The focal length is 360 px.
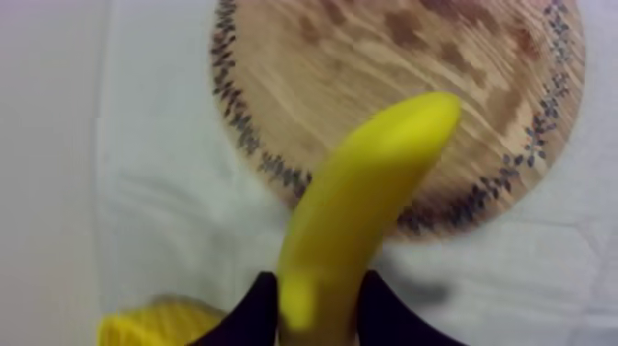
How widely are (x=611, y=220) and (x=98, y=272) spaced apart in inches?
23.31

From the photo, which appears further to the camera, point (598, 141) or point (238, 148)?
point (238, 148)

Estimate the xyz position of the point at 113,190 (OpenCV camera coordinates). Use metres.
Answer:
(-0.250, 0.019, 0.408)

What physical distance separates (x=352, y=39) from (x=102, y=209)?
0.36 meters

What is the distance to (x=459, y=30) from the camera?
0.26 metres

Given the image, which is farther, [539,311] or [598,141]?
[539,311]

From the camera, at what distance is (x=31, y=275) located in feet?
0.99

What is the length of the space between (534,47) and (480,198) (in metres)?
0.14

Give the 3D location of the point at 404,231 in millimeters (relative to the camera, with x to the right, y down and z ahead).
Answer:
(85, 49, 307)

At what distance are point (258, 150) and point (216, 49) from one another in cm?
11.3

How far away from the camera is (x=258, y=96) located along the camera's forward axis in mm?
327

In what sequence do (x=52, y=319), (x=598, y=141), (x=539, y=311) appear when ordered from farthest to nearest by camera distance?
1. (x=52, y=319)
2. (x=539, y=311)
3. (x=598, y=141)

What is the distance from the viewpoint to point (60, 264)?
1.109 feet

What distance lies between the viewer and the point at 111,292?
42.9 cm

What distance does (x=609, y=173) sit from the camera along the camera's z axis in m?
0.23

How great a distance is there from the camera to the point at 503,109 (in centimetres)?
26.0

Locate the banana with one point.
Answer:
[368,202]

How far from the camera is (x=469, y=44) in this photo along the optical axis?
0.26 m
